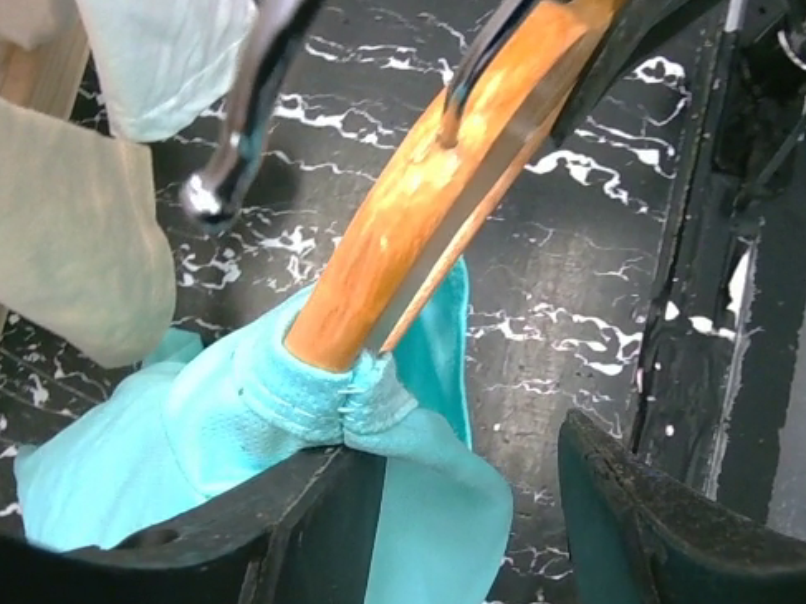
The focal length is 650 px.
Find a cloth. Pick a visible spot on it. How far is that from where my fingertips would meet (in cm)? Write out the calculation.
Where the fingertips would meet: at (466, 421), depth ~ 14.9 cm
Cloth: at (62, 242), depth ~ 24.7 cm
Ahead = object depth - fingertip depth = 24.7 - 14.9 = 9.8 cm
Right of the fingertips ~ -15.7 cm
Down from the fingertips ~ -5.6 cm
Straight-line distance = sqrt(ahead**2 + right**2 + down**2) = sqrt(9.8**2 + (-15.7)**2 + (-5.6)**2) = 19.3 cm
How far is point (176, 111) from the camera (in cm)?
31.3
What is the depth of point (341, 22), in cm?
50.1
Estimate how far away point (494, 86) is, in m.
0.10
